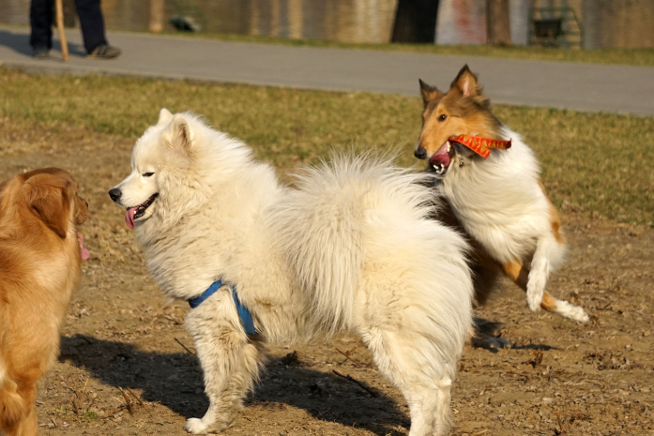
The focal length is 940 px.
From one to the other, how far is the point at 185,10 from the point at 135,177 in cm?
2549

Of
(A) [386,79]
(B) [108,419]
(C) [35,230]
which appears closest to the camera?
(C) [35,230]

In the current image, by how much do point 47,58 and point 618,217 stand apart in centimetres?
1038

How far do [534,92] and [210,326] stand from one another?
35.4 ft

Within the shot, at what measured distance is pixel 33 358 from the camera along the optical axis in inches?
167

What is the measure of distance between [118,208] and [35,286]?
4.96 m

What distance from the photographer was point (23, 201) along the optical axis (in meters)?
4.46

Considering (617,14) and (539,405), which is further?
(617,14)

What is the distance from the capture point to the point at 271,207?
16.7ft

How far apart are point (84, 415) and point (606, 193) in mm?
6646

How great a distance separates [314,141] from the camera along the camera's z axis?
37.8 ft

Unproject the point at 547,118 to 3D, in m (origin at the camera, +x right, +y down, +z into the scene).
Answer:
(3.02, -1.36, 13.14)

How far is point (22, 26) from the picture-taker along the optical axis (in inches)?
814

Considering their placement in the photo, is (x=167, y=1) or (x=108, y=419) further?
(x=167, y=1)

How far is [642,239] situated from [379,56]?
33.6 feet

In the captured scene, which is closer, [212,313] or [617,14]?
[212,313]

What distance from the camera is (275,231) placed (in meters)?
4.97

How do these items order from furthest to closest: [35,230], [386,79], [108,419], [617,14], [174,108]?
[617,14] → [386,79] → [174,108] → [108,419] → [35,230]

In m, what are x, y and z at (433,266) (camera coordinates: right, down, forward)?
(0.52, 0.24, 4.68)

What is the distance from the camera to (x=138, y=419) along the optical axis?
526cm

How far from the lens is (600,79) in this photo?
53.0ft

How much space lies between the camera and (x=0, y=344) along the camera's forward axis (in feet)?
13.6

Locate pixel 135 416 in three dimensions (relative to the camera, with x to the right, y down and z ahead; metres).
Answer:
(-1.10, 1.14, 5.30)
